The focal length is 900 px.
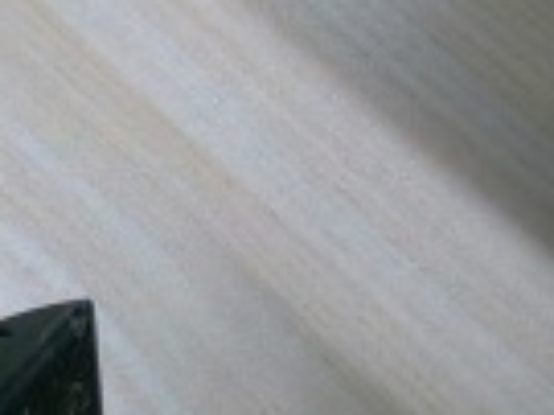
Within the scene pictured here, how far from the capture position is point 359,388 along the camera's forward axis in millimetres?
128

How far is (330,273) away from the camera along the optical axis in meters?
0.134

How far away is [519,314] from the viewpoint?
0.413 ft

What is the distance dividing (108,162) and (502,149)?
62 millimetres

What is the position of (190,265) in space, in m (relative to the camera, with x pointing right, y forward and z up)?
(-0.013, 0.140, -0.009)

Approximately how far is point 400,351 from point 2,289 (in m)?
0.064

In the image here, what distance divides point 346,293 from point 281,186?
0.020m

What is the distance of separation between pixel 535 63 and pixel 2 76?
0.087 meters

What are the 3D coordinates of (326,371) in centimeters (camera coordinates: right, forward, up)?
(0.7, 13.0, -2.4)

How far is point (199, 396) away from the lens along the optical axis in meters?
0.134

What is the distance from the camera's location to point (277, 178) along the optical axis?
0.459 feet

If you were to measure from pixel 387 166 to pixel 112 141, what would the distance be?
1.76 inches

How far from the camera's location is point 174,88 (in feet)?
0.486

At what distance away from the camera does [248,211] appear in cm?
14.0

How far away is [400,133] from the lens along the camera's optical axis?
0.137 metres

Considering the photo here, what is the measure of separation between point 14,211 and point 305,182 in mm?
48

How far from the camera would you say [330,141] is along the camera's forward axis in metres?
0.140

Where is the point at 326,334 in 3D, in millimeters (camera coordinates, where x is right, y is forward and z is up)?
(8, 132, -19)
